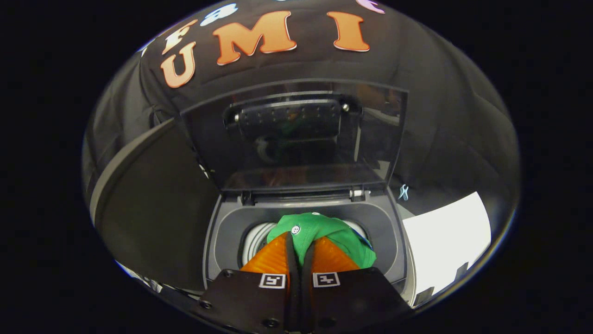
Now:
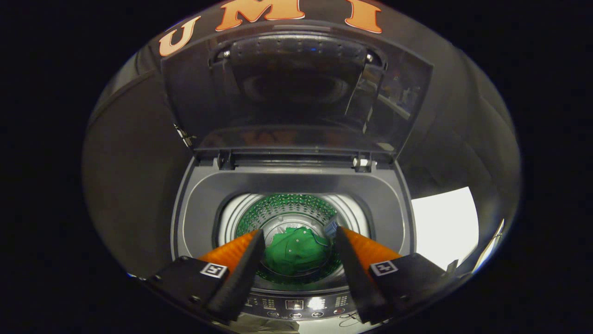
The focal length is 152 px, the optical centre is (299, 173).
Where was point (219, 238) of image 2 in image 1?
[243, 258]
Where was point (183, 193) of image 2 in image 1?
[213, 223]
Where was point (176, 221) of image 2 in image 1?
[208, 244]
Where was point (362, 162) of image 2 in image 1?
[356, 193]
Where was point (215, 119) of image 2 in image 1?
[236, 166]
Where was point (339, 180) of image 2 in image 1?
[339, 209]
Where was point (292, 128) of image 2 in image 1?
[297, 172]
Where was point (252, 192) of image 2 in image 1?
[270, 221]
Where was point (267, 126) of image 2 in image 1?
[277, 172]
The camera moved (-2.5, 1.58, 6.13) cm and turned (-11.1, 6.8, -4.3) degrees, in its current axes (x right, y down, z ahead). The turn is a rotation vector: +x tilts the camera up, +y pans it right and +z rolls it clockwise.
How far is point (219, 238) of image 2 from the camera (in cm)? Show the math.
Match in image 1: (243, 258)
Lens distortion: too large to triangulate
Depth by eye ≈ 23.0 cm
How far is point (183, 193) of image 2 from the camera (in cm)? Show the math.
Match in image 1: (213, 223)
Lens distortion: too large to triangulate
Depth by eye ≈ 19.4 cm
